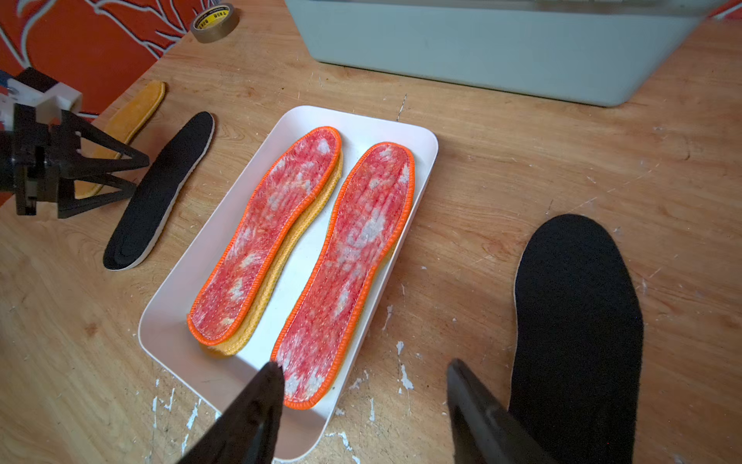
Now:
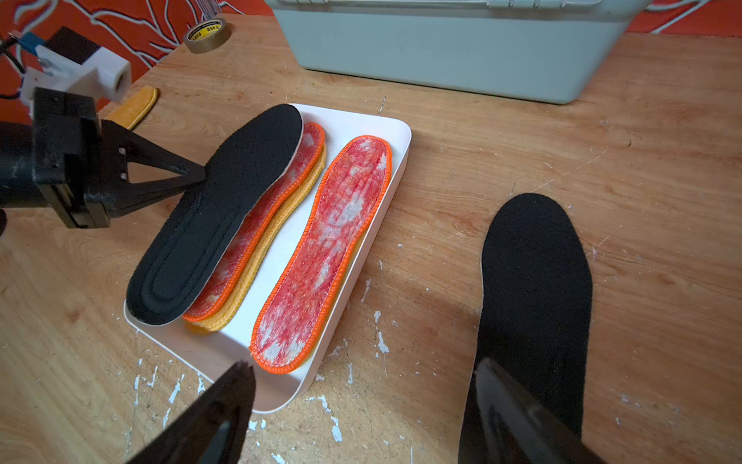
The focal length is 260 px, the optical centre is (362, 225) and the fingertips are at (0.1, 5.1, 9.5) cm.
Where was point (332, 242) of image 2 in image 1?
[352, 265]
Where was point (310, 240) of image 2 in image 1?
[328, 262]
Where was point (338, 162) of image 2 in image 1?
[357, 172]
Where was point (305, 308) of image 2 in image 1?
[324, 339]
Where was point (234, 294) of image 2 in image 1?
[249, 316]
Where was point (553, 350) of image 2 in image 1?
[598, 400]
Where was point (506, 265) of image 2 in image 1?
[543, 298]
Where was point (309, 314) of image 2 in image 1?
[329, 345]
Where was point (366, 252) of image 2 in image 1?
[388, 275]
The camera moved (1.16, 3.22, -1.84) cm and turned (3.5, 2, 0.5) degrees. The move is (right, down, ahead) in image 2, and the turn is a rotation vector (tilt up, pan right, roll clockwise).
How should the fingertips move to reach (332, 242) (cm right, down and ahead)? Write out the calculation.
In image 1: (352, 265)
Lens distortion: small
Without the rotation = (352, 265) rotated by (-3.5, -2, -0.5) degrees = (343, 282)
Parallax in y = 282 - 242 = 40 px
Pixels from centre = 282 - 225 = 57 px
Depth = (focal length × move down - pixels from centre × move ahead) / parallax = (260 × 3.22 - 57 × (-1.84)) / 40 = (837.2 - (-104.88)) / 40 = 942.08 / 40 = 23.6 cm
Right of the camera = (x - centre x) × depth / focal length = (332 - 362) × 23.6 / 260 = -2.7 cm
Down from the camera = (y - centre y) × depth / focal length = (242 - 225) × 23.6 / 260 = 1.5 cm
Offset = (right, down, depth) - fingertips = (-2.7, 1.5, 23.6) - (0.1, 5.1, 9.5) = (-2.8, -3.6, 14.1) cm
Between the fingers? no
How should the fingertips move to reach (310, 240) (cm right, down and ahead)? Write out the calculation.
In image 1: (328, 262)
Lens distortion: small
Without the rotation = (328, 262) rotated by (-3.5, -2, -0.5) degrees = (319, 279)
Parallax in y = 279 - 240 = 39 px
Pixels from centre = 279 - 225 = 54 px
Depth = (focal length × move down - pixels from centre × move ahead) / parallax = (260 × 3.22 - 54 × (-1.84)) / 39 = (837.2 - (-99.36)) / 39 = 936.56 / 39 = 24.0 cm
Right of the camera = (x - centre x) × depth / focal length = (310 - 362) × 24.0 / 260 = -4.8 cm
Down from the camera = (y - centre y) × depth / focal length = (240 - 225) × 24.0 / 260 = 1.4 cm
Offset = (right, down, depth) - fingertips = (-4.8, 1.4, 24.0) - (0.1, 5.1, 9.5) = (-4.9, -3.7, 14.5) cm
Between the fingers? no
